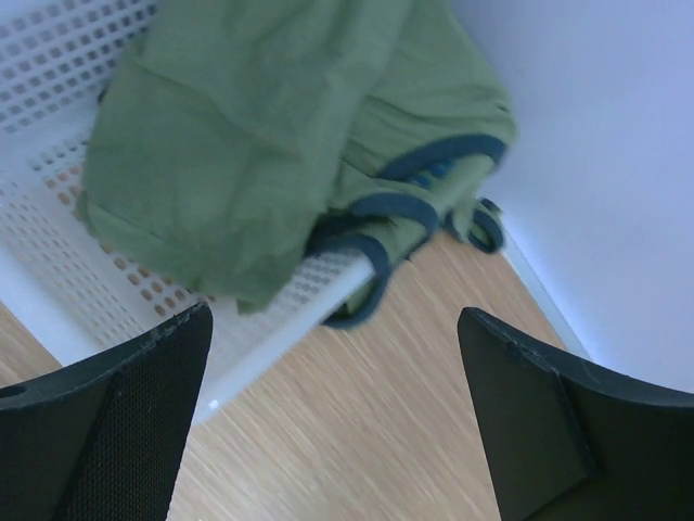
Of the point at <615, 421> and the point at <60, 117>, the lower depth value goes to the point at <615, 421>.
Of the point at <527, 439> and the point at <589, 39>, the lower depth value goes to the point at <527, 439>.
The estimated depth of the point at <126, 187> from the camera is 315 mm.
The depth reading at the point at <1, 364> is 299 mm.
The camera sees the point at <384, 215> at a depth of 309 mm.
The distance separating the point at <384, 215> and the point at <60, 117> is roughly 259 mm.
